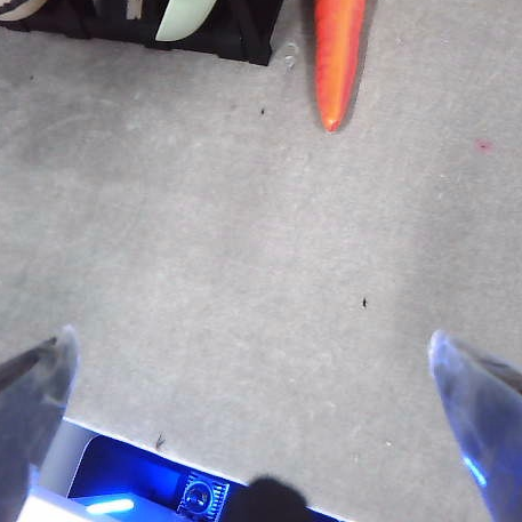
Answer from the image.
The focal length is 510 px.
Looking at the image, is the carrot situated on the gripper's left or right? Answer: right
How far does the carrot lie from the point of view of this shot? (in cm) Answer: 36.6 cm
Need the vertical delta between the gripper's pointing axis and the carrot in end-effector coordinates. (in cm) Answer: 7.4 cm up
